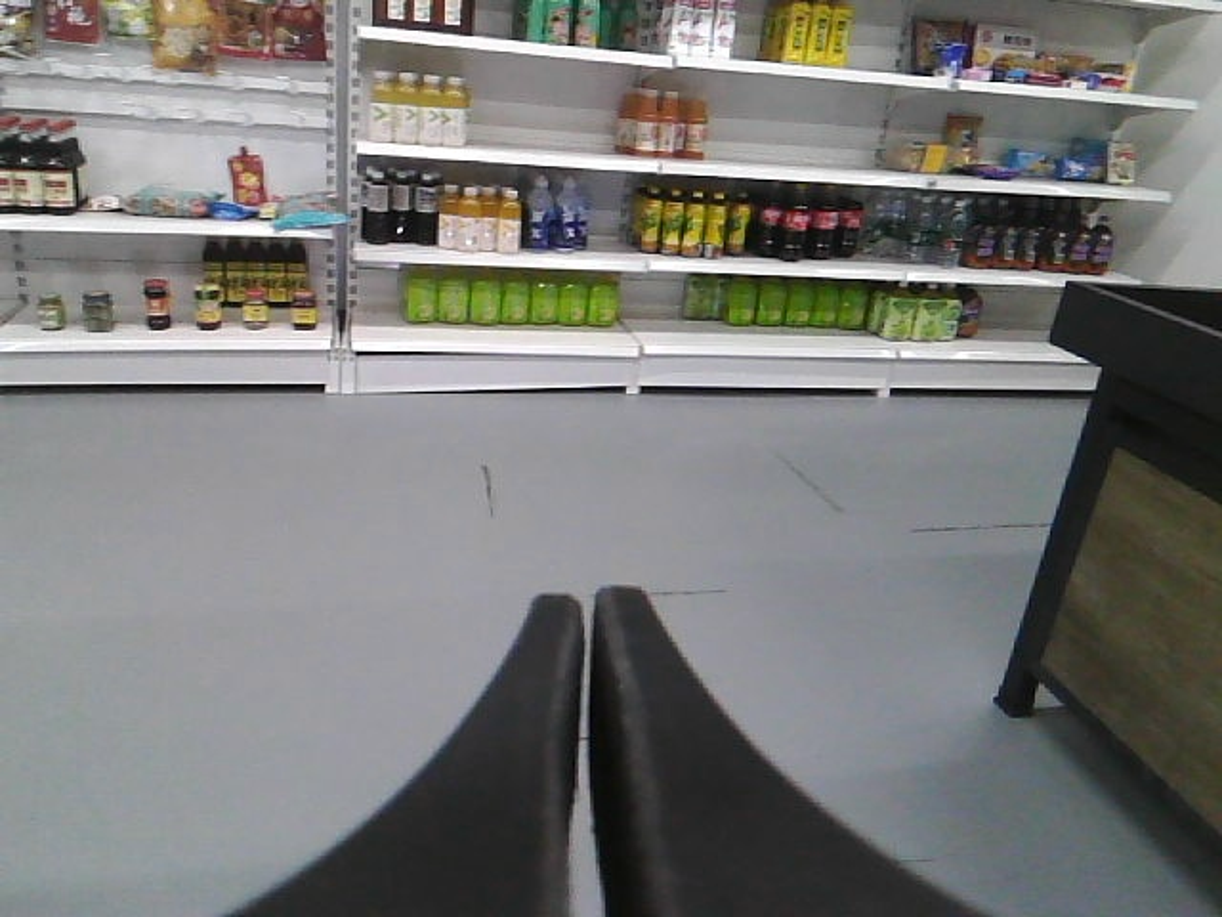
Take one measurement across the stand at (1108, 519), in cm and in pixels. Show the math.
True size ≈ 66.1 cm
Endpoints: (1108, 287), (1108, 734)
Size in pixels = 734 − 287 = 447 px
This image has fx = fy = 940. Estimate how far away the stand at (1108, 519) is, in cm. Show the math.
Depth = focal length × true size ÷ size in pixels = 940 × 66.1 ÷ 447 = 139.0 cm
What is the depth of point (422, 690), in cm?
153.2
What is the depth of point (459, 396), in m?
2.806
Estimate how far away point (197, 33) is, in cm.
263.3
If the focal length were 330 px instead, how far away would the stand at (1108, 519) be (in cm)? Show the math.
Depth = focal length × true size ÷ size in pixels = 330 × 66.1 ÷ 447 = 48.8 cm
